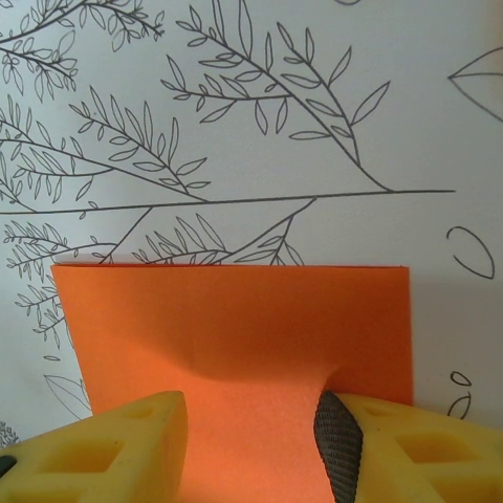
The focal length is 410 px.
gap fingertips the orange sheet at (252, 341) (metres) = 0.015
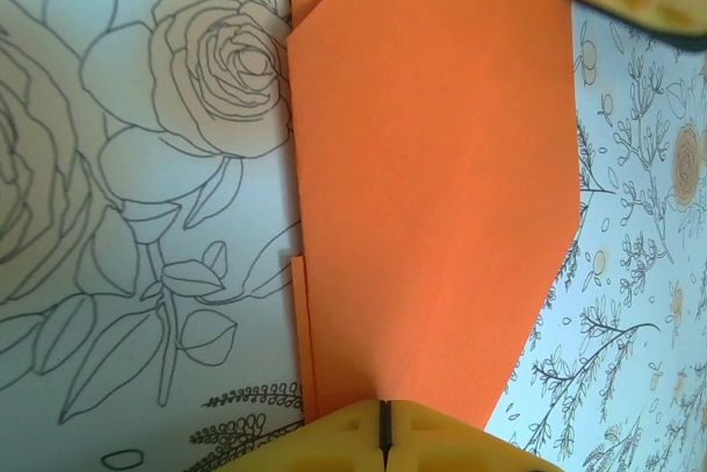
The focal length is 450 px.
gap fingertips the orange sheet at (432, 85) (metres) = 0.072
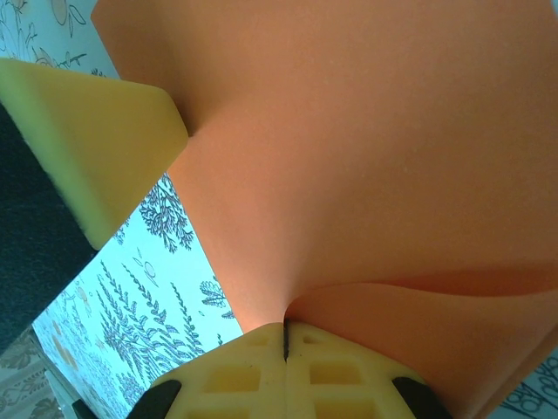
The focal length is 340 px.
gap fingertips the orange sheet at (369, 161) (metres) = 0.056
